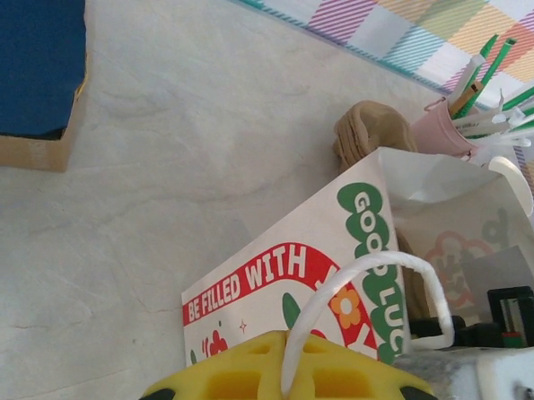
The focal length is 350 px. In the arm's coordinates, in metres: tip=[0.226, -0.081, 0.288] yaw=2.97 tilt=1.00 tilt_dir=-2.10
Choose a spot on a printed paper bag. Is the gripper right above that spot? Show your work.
Printed paper bag: at (256, 293)
Where the gripper would land: (136, 375)
Error right in the image ≈ 0.039 m
Error up in the image ≈ 0.042 m
Image right, in the arm's axes = (cos(yaw), sin(yaw)) = (cos(2.97), sin(2.97)) = (-0.985, 0.171)
Image up, in the arm's axes = (-sin(yaw), cos(yaw)) = (-0.171, -0.985)
Move = error right * image right + error up * image up = 0.039 * (-0.985, 0.171) + 0.042 * (-0.171, -0.985) = (-0.046, -0.035) m
New position = tip + move = (0.226, -0.081) + (-0.046, -0.035) = (0.180, -0.116) m
Distance to move = sqrt((-0.046)^2 + (-0.035)^2) = 0.058 m
Lined up (within 0.02 m)? 0.058 >= 0.02, so no
